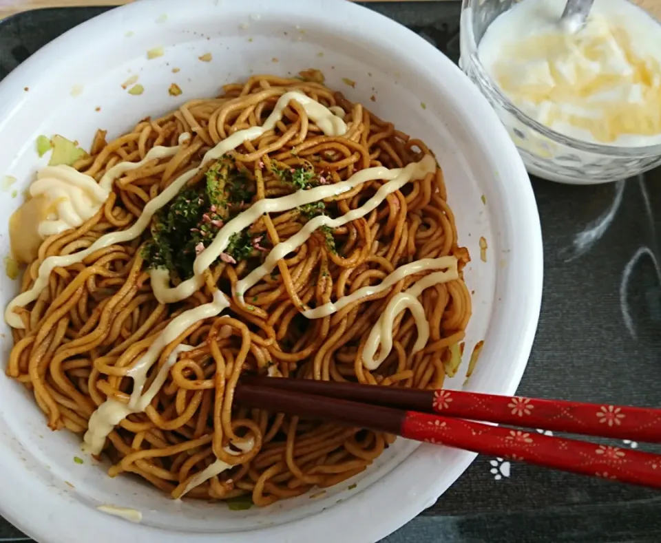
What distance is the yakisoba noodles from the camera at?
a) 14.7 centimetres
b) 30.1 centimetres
b
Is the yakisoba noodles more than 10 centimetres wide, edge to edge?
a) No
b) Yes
b
